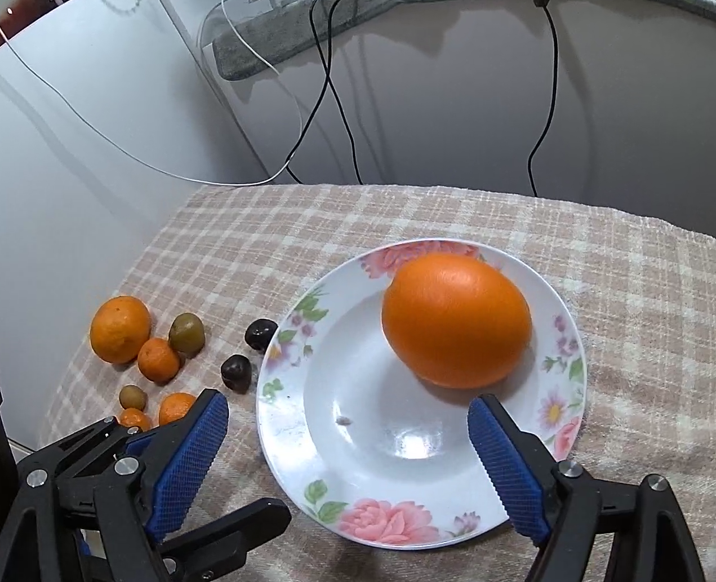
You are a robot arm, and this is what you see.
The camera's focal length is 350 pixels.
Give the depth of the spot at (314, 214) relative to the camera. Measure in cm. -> 33.2
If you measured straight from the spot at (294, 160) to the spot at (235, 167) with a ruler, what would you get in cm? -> 10.7
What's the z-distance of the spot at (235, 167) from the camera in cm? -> 56.1
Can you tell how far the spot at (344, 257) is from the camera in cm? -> 28.5
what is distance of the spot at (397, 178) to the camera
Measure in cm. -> 50.5
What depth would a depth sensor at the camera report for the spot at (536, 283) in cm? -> 17.7
